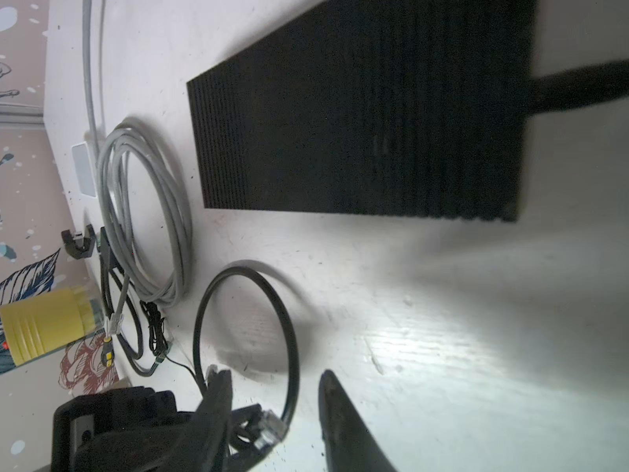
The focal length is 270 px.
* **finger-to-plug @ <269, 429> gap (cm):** 4.5
